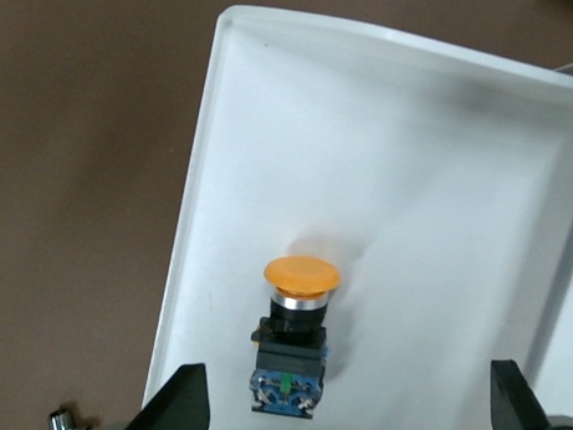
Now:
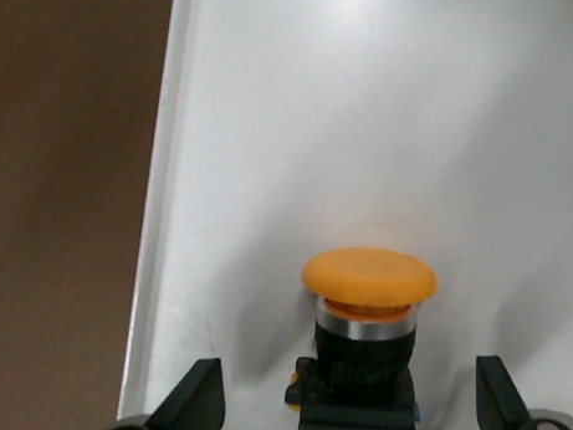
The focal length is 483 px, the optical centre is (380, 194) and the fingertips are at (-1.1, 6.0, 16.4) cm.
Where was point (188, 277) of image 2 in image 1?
[200, 266]
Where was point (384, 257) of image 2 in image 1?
[313, 263]
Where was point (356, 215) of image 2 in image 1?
[299, 235]
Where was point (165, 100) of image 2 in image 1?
[195, 151]
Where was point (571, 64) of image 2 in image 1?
[433, 154]
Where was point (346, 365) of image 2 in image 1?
[284, 321]
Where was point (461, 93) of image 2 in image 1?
[366, 168]
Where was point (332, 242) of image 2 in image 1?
[285, 251]
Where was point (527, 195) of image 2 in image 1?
[403, 231]
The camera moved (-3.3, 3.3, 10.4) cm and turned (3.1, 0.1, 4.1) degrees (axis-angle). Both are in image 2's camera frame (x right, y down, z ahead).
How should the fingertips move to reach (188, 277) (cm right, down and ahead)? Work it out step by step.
In image 1: (200, 266)
Lens distortion: small
Without the rotation = (200, 266) rotated by (-3.1, -0.1, -4.1) degrees = (204, 306)
Disparity in y = 306 - 277 = 29 px
Pixels from centre = 306 - 194 = 112 px
Depth = (focal length * move down - pixels from centre * move ahead) / disparity = (483 * 3.3 - 112 * 10.4) / 29 = (1593.9 - 1164.8) / 29 = 429.1 / 29 = 14.8 cm
Right of the camera = (x - centre x) * depth / focal length = (188 - 380) * 14.8 / 483 = -5.9 cm
Down from the camera = (y - centre y) * depth / focal length = (277 - 194) * 14.8 / 483 = 2.5 cm
From the fingertips = (right, down, depth) - fingertips = (-5.9, 2.5, 14.8) - (-1.1, 6.0, 16.4) = (-4.8, -3.5, -1.6) cm
Between the fingers? no
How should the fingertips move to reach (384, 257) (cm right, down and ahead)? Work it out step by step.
In image 1: (313, 263)
Lens distortion: small
Without the rotation = (313, 263) rotated by (-3.1, -0.1, -4.1) degrees = (318, 295)
Disparity in x = 318 - 384 = -66 px
Pixels from centre = 318 - 380 = -62 px
Depth = (focal length * move right - pixels from centre * move ahead) / disparity = (483 * (-3.3) - (-62) * 10.4) / (-66) = (-1593.9 - (-644.8)) / (-66) = -949.1 / (-66) = 14.4 cm
Right of the camera = (x - centre x) * depth / focal length = (384 - 380) * 14.4 / 483 = 0.1 cm
Down from the camera = (y - centre y) * depth / focal length = (257 - 194) * 14.4 / 483 = 1.9 cm
From the fingertips = (right, down, depth) - fingertips = (0.1, 1.9, 14.4) - (-1.1, 6.0, 16.4) = (1.2, -4.1, -2.0) cm
Between the fingers? no
